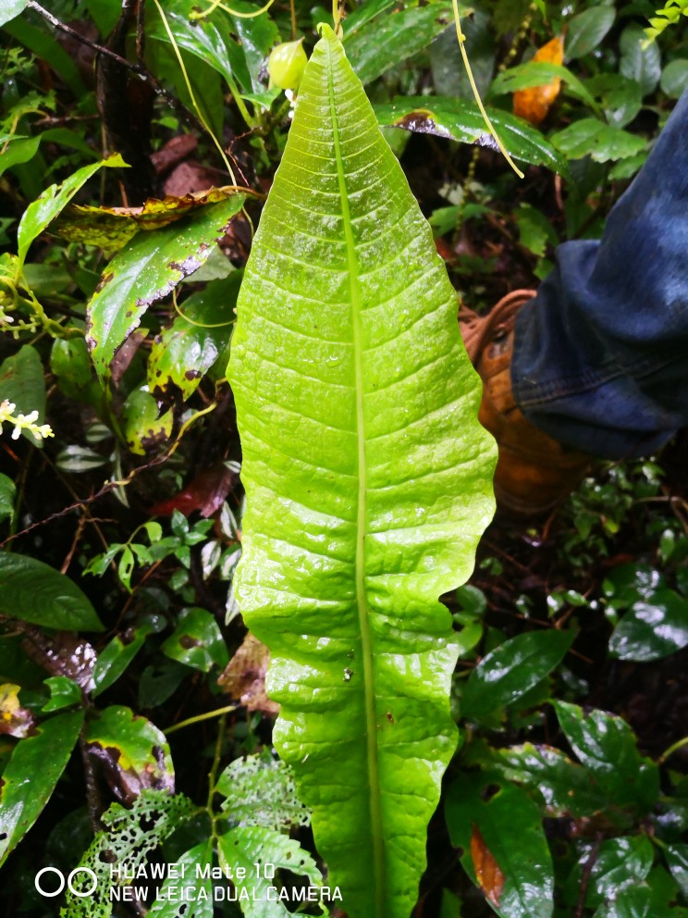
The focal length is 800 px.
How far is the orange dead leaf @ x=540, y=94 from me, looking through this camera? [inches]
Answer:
30.5 in.
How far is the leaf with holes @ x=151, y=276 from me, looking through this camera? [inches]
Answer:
18.0 in.
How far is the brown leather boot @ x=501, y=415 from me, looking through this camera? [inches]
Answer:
26.3 in.
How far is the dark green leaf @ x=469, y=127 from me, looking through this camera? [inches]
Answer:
18.7 in.
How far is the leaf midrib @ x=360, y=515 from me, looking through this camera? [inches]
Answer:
15.5 in.
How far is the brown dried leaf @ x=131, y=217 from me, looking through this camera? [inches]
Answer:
18.3 in.
